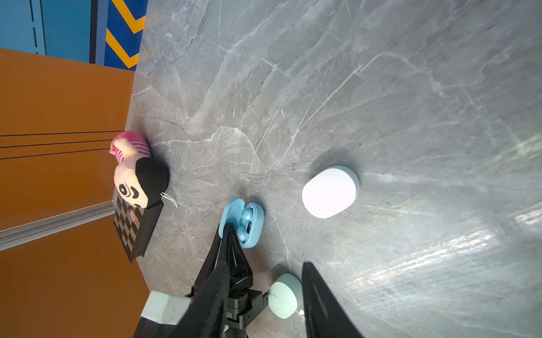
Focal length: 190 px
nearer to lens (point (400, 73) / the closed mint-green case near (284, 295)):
point (400, 73)
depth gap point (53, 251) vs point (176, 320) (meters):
0.487
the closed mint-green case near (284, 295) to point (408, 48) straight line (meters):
0.282
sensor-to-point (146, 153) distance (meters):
0.451
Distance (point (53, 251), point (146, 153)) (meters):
0.588
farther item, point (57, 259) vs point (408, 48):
point (57, 259)
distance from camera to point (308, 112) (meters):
0.215
